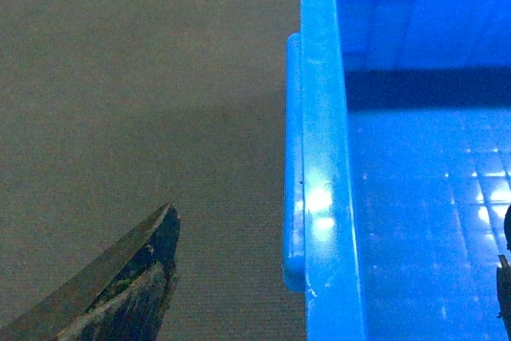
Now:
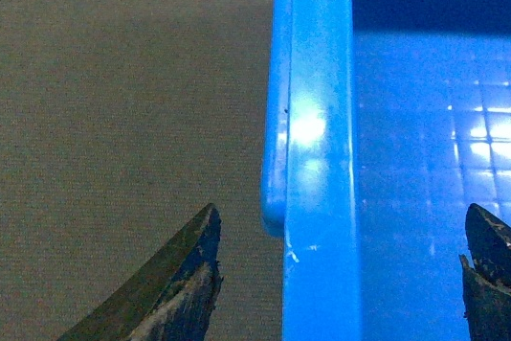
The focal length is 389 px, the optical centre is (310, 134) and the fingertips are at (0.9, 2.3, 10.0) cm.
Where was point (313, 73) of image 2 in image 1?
[320, 153]
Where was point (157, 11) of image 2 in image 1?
[180, 104]
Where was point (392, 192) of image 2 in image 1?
[400, 256]
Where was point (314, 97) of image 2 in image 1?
[321, 171]
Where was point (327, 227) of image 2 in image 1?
[337, 269]
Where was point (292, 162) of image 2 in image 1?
[308, 220]
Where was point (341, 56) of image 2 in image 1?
[340, 139]
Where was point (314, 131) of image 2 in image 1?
[323, 197]
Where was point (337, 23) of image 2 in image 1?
[335, 115]
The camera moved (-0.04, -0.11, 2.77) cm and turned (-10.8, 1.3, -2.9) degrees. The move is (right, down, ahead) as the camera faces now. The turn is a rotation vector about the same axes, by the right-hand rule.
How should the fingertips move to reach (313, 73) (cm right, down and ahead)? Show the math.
Same point in image 1: (320, 153)
Lens distortion: small
Without the rotation = (320, 153) rotated by (10.8, -1.3, 2.9) degrees = (312, 80)
Shift in y = 80 - 73 = 7 px, too small to triangulate
Estimated depth ≈ 8.7 cm
Right of the camera = (x - centre x) * depth / focal length = (313 - 310) * 8.7 / 389 = 0.1 cm
Down from the camera = (y - centre y) * depth / focal length = (73 - 134) * 8.7 / 389 = -1.4 cm
From the fingertips = (right, down, depth) - fingertips = (0.1, -1.4, 8.7) - (0.9, 2.3, 10.0) = (-0.8, -3.7, -1.3) cm
Would closing now pinch that exact spot? no
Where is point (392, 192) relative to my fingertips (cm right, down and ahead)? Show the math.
Same point in image 1: (400, 256)
Lens distortion: small
Without the rotation = (400, 256) rotated by (10.8, -1.3, 2.9) degrees = (383, 183)
Shift in x = 383 - 392 = -9 px, too small to triangulate
Estimated depth ≈ 24.1 cm
Right of the camera = (x - centre x) * depth / focal length = (392 - 310) * 24.1 / 389 = 5.1 cm
Down from the camera = (y - centre y) * depth / focal length = (192 - 134) * 24.1 / 389 = 3.6 cm
From the fingertips = (right, down, depth) - fingertips = (5.1, 3.6, 24.1) - (0.9, 2.3, 10.0) = (4.2, 1.3, 14.1) cm
Would closing now pinch that exact spot? no
